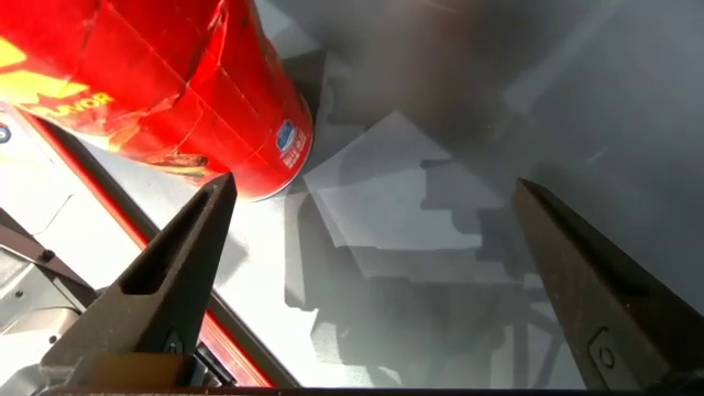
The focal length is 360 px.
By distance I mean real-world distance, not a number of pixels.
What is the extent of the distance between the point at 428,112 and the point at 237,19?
0.12 m

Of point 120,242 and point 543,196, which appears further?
point 120,242

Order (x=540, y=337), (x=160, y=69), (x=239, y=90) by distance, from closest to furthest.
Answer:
(x=160, y=69), (x=239, y=90), (x=540, y=337)

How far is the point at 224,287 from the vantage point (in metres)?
0.17

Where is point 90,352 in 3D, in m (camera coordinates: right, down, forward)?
(-0.045, 0.027, 0.063)

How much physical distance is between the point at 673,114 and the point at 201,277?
0.709ft

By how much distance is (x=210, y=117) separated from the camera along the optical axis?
0.286 feet

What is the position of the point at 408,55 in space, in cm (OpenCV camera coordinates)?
(3.1, -7.3, 18.5)

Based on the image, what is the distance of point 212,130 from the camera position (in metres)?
0.09

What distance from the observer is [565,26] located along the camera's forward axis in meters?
0.18

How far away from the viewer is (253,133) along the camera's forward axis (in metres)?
0.11

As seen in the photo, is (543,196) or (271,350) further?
(271,350)

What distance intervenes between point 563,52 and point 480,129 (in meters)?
0.06

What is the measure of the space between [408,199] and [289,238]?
6.0 centimetres

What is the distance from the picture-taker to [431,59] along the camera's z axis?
184 mm

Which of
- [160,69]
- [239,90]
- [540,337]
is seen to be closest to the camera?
[160,69]

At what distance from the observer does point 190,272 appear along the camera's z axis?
0.283 feet

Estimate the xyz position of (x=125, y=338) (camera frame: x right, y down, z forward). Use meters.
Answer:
(-0.041, 0.026, 0.065)

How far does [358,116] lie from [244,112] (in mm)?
92

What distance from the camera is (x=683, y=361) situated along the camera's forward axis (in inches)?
2.45

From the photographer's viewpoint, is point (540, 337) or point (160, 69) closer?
point (160, 69)

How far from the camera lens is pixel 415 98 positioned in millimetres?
181

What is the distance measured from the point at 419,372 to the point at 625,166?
0.14 meters
